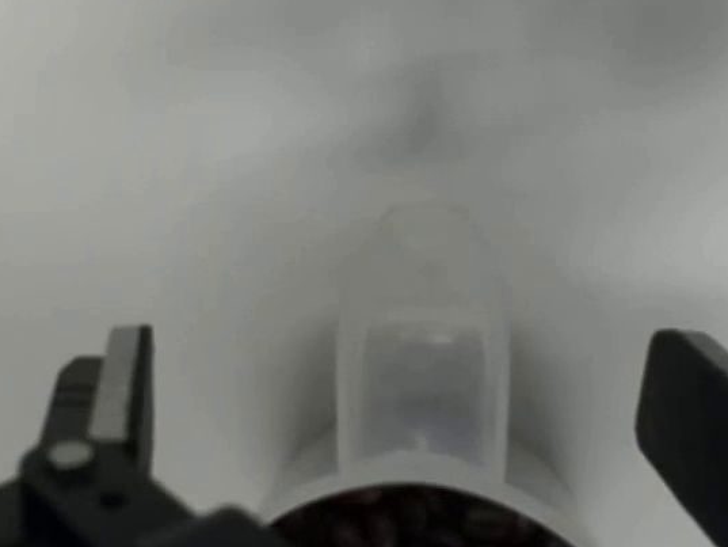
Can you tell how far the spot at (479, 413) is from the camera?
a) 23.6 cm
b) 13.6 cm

a

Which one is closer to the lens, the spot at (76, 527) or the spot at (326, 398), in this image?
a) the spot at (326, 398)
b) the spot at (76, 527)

b

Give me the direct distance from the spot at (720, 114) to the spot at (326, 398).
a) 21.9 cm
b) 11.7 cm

b

